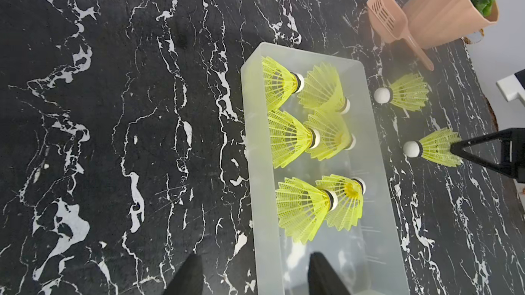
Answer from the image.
1. How far forward of the tool tip is the frosted translucent storage box at pixel (363,253), along the tool axis?
173 millimetres
2. Do I correct left or right to get aligned with the pinched shuttlecock at pixel (431,147)?
right
3. Work out how far left or right the frosted translucent storage box at pixel (363,253) is from the claw.
right: 145 millimetres
